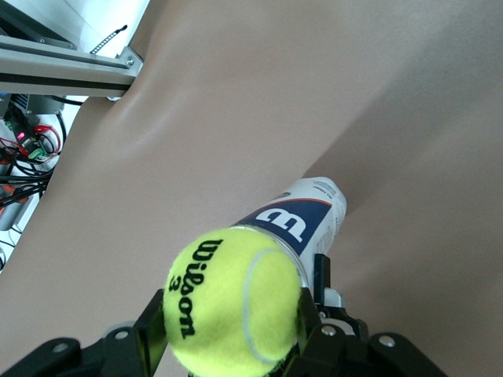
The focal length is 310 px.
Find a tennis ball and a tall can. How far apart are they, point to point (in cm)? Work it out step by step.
Tennis ball: pixel (233, 290), depth ≈ 11.8 cm
Tall can: pixel (302, 219), depth ≈ 23.1 cm
Offset in the image plane ≈ 4.8 cm
Depth offset = 23.1 − 11.8 = 11.3 cm
Distance = √(offset in the image plane² + depth offset²) = √(4.8² + 11.3²) = 12.3 cm
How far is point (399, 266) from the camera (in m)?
0.372
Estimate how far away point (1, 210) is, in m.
0.569
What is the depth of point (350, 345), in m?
0.110
